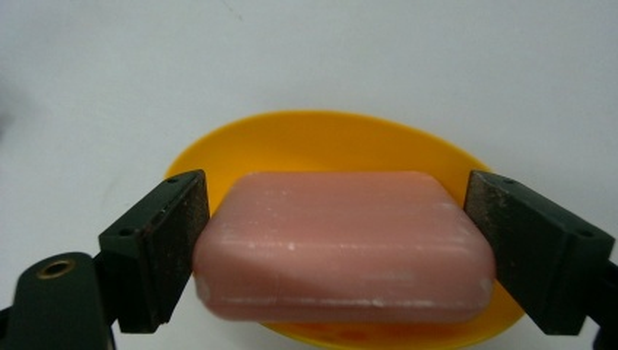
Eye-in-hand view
<question>Of the surface at x=73, y=114 and the surface at x=350, y=290, which lies nearer to the camera?</question>
<answer>The surface at x=350, y=290.</answer>
<question>So how far away from us is the orange dish @ x=321, y=143 in this picture, in cm? Round it.</question>
<answer>12 centimeters.</answer>
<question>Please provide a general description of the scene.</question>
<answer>A pink block resembling a bar of soap is positioned between the two dark jaws of a gripper. Behind it is a yellow-orange oval dish, which appears to rest on a plain, pale surface.</answer>
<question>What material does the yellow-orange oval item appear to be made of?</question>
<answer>Smooth plastic.</answer>
<question>Need to know the nearer one: the surface at x=505, y=38 or the pink soap @ x=343, y=244.</question>
<answer>The pink soap @ x=343, y=244.</answer>
